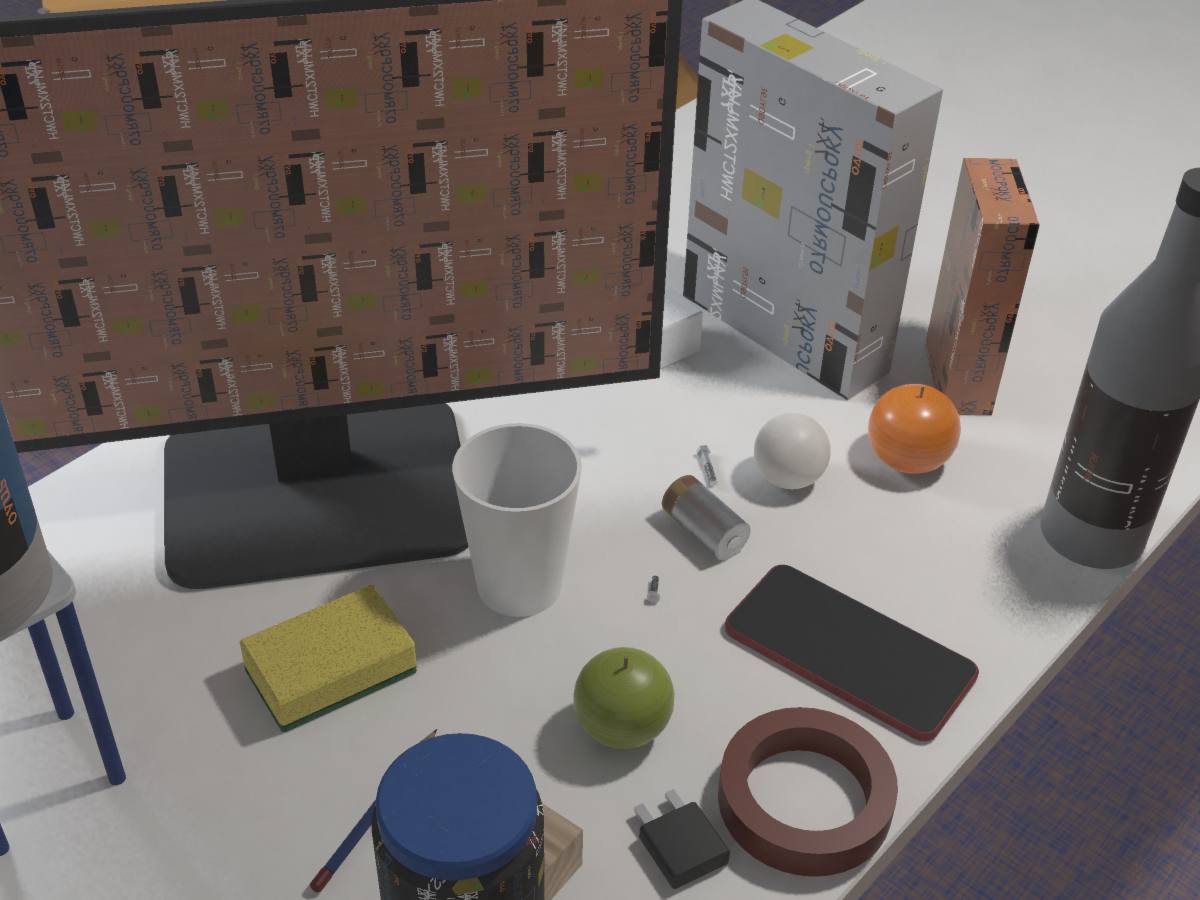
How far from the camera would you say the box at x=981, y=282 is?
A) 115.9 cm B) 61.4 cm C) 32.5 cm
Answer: A)
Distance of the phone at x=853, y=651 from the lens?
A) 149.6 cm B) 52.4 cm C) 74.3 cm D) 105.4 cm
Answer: D)
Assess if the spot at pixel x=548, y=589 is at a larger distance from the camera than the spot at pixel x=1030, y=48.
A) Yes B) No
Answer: B)
